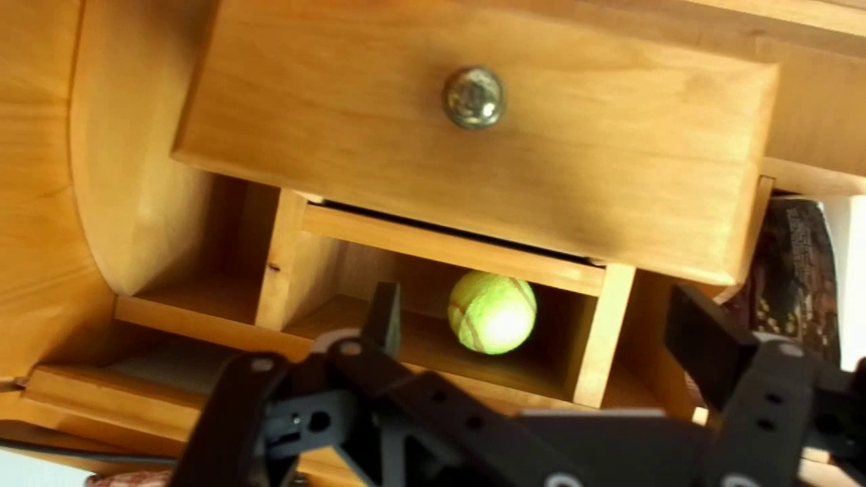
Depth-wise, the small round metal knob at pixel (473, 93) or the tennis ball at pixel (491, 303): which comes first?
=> The small round metal knob, I think.
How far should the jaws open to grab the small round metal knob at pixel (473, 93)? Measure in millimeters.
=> Probably around 21 millimeters.
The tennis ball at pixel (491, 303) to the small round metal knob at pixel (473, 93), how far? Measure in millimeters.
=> It's about 181 millimeters.
